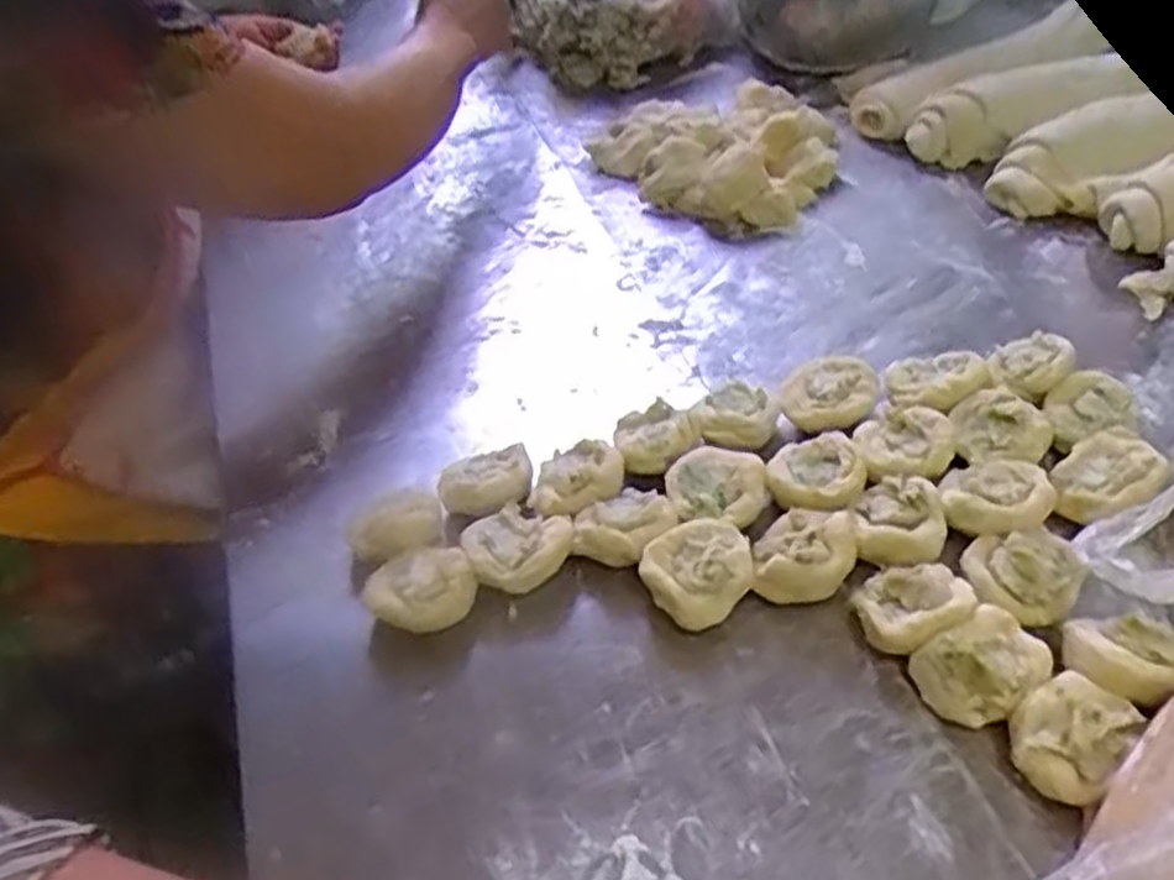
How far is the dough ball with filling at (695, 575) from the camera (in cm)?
45.4
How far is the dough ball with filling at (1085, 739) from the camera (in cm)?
38.7
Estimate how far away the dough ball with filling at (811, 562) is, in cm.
45.8
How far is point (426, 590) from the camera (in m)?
0.446
